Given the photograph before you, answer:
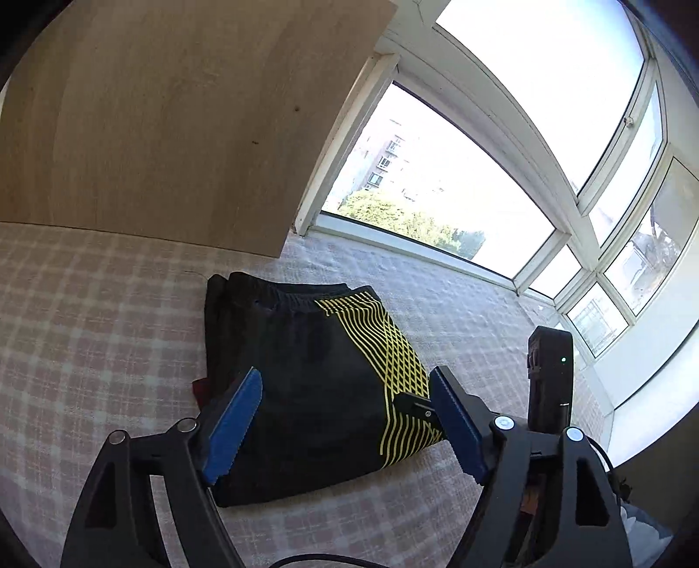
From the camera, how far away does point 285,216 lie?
344 mm

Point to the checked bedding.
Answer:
(109,331)

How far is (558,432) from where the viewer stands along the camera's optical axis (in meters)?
0.119

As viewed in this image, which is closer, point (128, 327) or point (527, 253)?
point (128, 327)

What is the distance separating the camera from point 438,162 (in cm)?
49.0

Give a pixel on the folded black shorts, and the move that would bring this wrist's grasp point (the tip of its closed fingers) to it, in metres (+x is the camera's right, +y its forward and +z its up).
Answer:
[315,384], offset (-0.027, 0.104, -0.045)

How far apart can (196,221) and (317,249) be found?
21.3cm

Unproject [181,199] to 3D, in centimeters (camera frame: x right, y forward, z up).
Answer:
(-20.3, 27.4, 12.0)

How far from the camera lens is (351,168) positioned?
458mm

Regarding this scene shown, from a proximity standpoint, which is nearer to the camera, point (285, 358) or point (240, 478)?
point (240, 478)

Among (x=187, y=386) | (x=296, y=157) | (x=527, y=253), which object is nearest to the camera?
(x=187, y=386)

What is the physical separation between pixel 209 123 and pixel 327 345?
28.4 centimetres

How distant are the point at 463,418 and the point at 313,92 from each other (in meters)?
0.334

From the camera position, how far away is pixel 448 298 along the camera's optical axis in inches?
22.44

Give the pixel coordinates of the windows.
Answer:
[437, 183]

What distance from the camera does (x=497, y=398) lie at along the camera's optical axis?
397 millimetres

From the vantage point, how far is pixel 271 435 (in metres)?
0.182

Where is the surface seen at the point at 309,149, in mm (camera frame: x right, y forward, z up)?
(-45, 294, 181)

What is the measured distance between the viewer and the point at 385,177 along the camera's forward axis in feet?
1.611

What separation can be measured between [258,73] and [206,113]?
0.241ft
